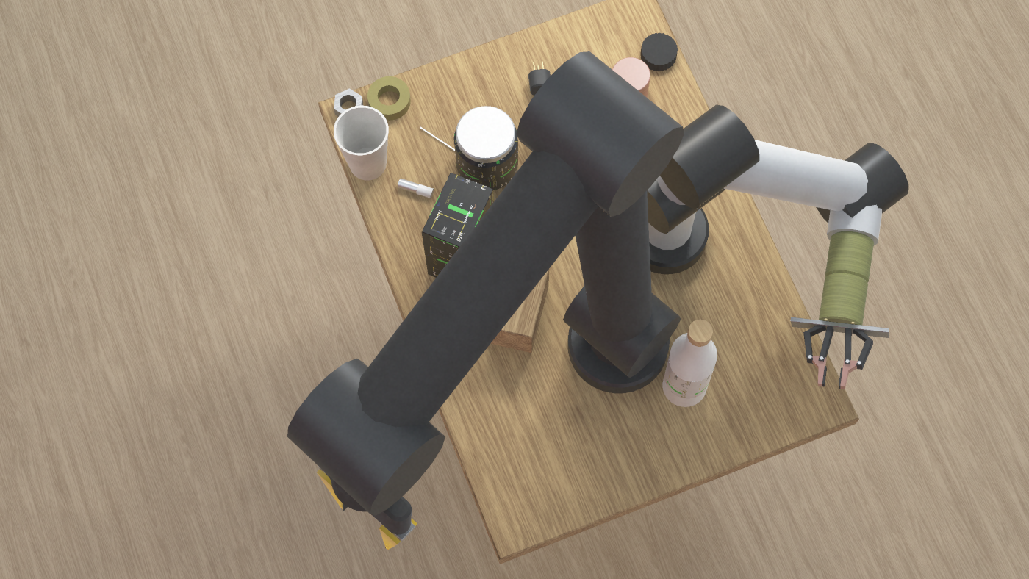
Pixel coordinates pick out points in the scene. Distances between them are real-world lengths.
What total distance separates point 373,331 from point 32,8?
0.918 meters

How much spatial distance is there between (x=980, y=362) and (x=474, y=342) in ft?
5.290

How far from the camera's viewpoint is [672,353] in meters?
2.211

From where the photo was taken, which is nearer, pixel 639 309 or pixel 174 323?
pixel 639 309

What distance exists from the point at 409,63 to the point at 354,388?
1.626 m

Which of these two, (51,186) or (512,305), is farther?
(51,186)

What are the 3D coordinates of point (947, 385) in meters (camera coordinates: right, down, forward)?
(0.746, 0.165, 2.977)

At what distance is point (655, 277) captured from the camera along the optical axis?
7.879ft

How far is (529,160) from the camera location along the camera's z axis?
1.588 metres

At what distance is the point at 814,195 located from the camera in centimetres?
220.7

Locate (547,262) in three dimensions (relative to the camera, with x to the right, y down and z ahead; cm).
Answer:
(3.0, -2.5, 160.2)

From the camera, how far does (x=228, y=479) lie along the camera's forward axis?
292.9 cm

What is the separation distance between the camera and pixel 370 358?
9.846 feet

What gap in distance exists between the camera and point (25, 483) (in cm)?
292.9

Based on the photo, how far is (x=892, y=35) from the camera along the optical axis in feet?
10.536

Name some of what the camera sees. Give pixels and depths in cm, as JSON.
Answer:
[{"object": "cap", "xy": [658, 51], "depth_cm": 250.1}, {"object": "bottle", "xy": [690, 365], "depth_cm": 219.1}]

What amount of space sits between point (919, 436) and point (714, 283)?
28.86 inches
